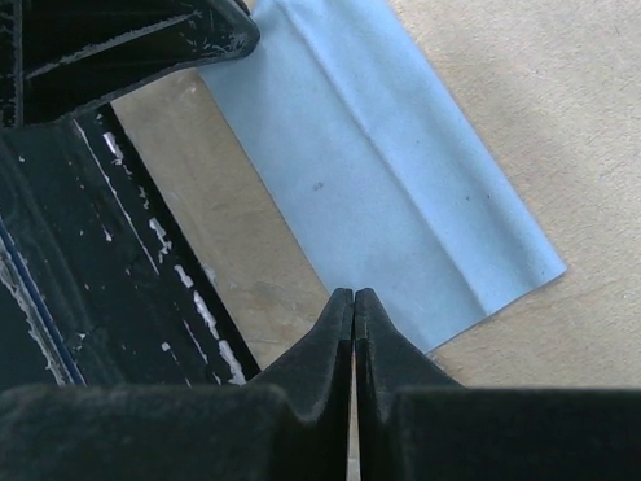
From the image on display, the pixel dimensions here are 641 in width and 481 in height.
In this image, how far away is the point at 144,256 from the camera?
0.19 meters

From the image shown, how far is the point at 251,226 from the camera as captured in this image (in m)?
0.18

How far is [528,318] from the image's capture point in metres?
0.15

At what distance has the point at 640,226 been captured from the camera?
5.48 inches

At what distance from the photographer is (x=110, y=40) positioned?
130mm

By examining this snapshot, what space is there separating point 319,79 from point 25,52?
85mm

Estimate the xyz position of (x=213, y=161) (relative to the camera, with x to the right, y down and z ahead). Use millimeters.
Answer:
(-38, -28, 185)

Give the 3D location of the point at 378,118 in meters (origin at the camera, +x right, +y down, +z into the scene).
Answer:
(0.019, -0.039, 0.164)

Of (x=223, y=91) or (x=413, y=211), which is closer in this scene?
(x=413, y=211)

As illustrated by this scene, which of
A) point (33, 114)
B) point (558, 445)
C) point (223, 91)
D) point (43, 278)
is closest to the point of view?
point (558, 445)

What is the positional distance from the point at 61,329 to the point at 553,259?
18.0 centimetres

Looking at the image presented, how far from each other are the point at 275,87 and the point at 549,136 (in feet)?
0.30

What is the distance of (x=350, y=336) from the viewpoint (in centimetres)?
10.5

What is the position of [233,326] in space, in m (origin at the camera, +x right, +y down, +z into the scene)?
(-0.030, 0.030, 0.183)

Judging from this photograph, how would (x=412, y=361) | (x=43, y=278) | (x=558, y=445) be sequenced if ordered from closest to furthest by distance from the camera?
1. (x=558, y=445)
2. (x=412, y=361)
3. (x=43, y=278)

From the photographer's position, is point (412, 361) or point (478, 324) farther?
point (478, 324)

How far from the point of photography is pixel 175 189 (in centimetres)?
19.0

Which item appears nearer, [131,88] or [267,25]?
[131,88]

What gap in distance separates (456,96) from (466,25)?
2.2 centimetres

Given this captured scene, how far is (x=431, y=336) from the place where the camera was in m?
0.16

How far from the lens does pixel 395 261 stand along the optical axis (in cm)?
16.3

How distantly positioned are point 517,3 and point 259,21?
0.09m
